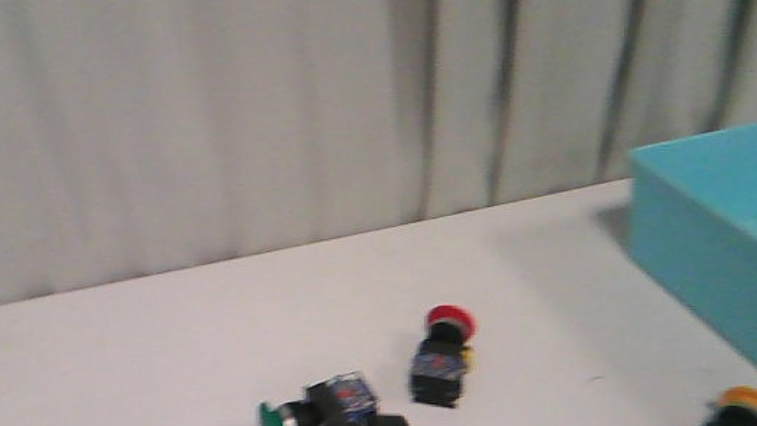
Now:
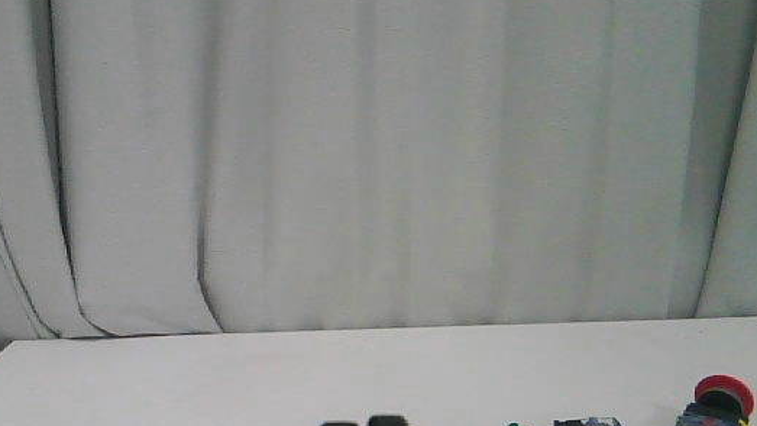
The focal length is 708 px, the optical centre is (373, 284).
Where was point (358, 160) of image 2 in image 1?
[45, 114]
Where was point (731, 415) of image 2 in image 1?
[455, 348]
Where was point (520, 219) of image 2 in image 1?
[246, 154]
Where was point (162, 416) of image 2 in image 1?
out of view
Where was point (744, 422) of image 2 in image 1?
[467, 351]
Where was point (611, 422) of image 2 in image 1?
[355, 377]
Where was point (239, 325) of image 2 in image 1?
out of view
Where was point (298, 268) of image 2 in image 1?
[3, 239]
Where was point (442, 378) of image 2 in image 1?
[191, 339]
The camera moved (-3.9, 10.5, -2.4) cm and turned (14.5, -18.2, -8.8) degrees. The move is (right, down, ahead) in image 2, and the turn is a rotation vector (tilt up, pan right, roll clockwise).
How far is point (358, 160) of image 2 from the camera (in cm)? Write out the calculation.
In image 1: (45, 114)
Lens distortion: small
With the camera's turn undone = (45, 114) rotated by (-14.5, 18.2, 8.8) degrees = (309, 277)
Parallax in y = 277 − 160 = 117 px
Pixels from centre = 277 − 284 = -7 px
Depth = (focal length × move down − pixels from centre × move ahead) ÷ parallax = (708 × 10.5 − (-7) × (-2.4)) ÷ 117 = (7434 − 16.8) ÷ 117 = 7417.2 ÷ 117 = 63.4 cm
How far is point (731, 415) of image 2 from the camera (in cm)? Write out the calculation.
In image 1: (455, 348)
Lens distortion: small
With the camera's turn undone = (455, 348) rotated by (-14.5, 18.2, 8.8) degrees = (686, 587)
Parallax in y = 587 − 415 = 172 px
Pixels from centre = 587 − 284 = 303 px
Depth = (focal length × move down − pixels from centre × move ahead) ÷ parallax = (708 × 10.5 − 303 × (-2.4)) ÷ 172 = (7434 − (-727.2)) ÷ 172 = 8161.2 ÷ 172 = 47.4 cm
